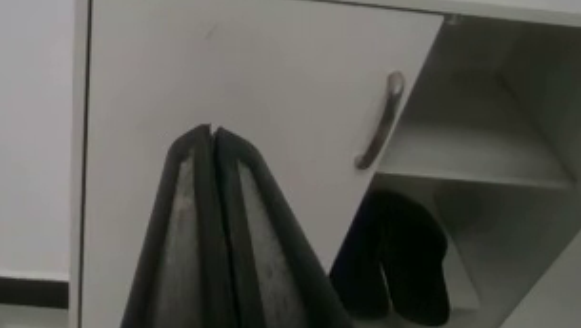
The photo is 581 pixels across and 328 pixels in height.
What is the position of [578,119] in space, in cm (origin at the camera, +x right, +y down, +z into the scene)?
(31.9, -5.1, 78.6)

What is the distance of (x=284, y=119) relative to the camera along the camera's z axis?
1.783 feet

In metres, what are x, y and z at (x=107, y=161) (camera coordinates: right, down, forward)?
(-0.162, -0.003, 0.532)

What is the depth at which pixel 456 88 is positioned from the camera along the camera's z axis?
2.859ft

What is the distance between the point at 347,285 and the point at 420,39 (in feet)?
1.408

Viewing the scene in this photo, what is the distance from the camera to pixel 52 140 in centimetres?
88.2

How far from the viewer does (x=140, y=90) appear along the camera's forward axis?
49.0 cm

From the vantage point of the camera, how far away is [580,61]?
793 millimetres

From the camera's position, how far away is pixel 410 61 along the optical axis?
20.95 inches

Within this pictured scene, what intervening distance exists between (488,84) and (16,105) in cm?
65.3

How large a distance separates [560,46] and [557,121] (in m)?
0.090

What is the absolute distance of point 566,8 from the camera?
533 millimetres

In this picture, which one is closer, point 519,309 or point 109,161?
point 109,161

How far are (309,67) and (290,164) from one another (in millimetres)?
104

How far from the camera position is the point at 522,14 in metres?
0.520

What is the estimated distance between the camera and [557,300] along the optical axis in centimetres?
79.3

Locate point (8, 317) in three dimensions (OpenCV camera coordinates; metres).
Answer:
(-0.530, 0.291, 1.089)

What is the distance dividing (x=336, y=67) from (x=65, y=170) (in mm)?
568

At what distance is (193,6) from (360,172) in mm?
238

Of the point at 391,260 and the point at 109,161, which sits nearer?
the point at 109,161

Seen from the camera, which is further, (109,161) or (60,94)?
(60,94)
